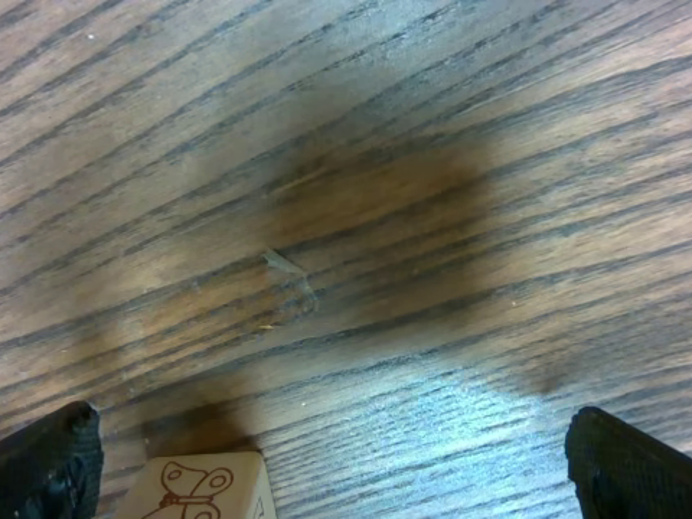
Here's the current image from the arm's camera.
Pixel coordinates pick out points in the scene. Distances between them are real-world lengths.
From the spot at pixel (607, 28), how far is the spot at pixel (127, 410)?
Roughly 5.2 inches in a straight line.
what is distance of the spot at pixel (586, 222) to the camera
Roughly 3.8 inches.
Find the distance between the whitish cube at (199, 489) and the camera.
Estimated at 4.1 inches.
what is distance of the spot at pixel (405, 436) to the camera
About 4.4 inches.
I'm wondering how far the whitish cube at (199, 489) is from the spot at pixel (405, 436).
It's about 1.9 inches.
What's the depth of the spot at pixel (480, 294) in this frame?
The camera is 4.0 inches from the spot at pixel (480, 294).
